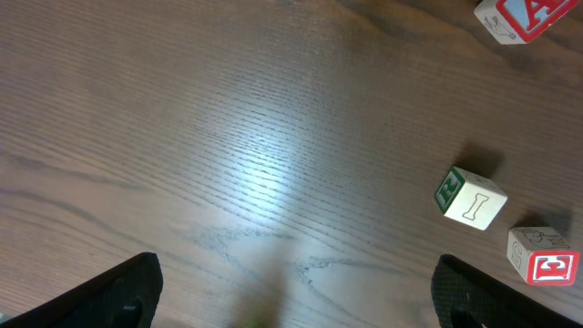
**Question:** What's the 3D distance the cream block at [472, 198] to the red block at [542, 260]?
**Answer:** 7.1 cm

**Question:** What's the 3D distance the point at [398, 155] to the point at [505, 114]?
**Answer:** 7.6 cm

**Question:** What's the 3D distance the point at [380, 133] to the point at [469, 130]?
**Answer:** 6.2 cm

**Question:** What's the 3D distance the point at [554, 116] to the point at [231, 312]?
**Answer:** 33.5 cm

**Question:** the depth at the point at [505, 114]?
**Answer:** 20.4 cm

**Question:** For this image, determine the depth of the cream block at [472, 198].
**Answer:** 19.8 cm

